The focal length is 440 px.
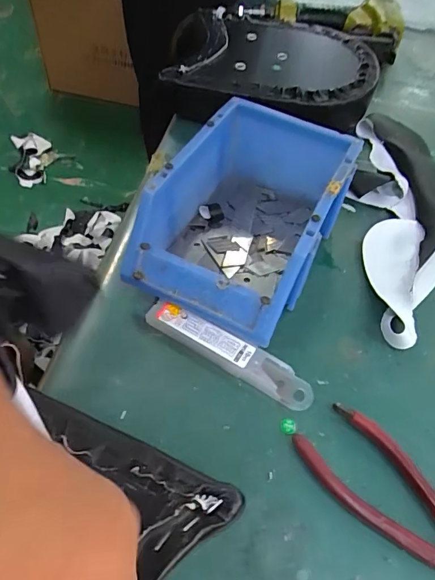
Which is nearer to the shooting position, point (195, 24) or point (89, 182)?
point (195, 24)

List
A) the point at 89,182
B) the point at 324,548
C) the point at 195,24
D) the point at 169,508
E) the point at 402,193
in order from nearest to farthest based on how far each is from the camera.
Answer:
the point at 169,508
the point at 324,548
the point at 402,193
the point at 195,24
the point at 89,182

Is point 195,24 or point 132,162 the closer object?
point 195,24

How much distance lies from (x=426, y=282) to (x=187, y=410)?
0.224 meters

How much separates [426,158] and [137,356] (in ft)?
1.207

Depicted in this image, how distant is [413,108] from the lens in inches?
20.89

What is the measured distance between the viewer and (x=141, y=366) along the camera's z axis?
1.004ft

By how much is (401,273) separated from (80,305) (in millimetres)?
278

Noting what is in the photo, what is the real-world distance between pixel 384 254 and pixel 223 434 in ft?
0.687

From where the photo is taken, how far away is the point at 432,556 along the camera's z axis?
24.3 cm

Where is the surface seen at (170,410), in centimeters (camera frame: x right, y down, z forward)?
(-3.1, 7.9, 29.1)

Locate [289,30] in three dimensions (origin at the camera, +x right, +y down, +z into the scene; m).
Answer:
(0.084, -0.306, 0.519)

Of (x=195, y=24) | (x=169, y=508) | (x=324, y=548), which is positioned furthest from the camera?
(x=195, y=24)

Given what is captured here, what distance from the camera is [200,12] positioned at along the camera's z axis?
0.569m

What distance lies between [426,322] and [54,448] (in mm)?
293

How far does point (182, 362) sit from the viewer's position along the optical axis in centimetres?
31.1

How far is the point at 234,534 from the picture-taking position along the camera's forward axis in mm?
248

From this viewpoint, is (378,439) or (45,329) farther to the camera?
(378,439)

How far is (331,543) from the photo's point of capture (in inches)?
9.82

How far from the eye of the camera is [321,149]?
14.94 inches

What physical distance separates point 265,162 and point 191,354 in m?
0.199

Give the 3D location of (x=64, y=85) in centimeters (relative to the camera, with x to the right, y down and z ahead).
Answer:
(-66.7, -88.9, 191.9)

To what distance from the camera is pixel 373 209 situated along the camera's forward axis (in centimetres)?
41.8
